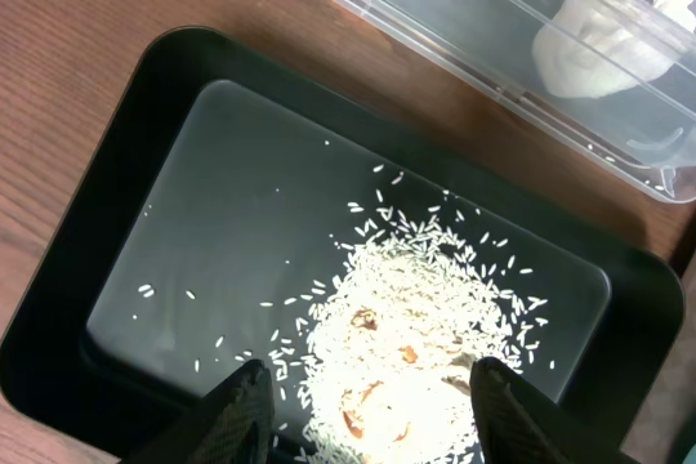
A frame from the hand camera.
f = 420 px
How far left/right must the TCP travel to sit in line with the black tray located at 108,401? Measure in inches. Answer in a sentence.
That's 5.1 in left.

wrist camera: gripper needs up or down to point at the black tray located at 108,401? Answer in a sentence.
Head down to aim at the black tray located at 108,401.

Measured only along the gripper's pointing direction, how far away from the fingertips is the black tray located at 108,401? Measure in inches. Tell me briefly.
Close to 3.1 in.

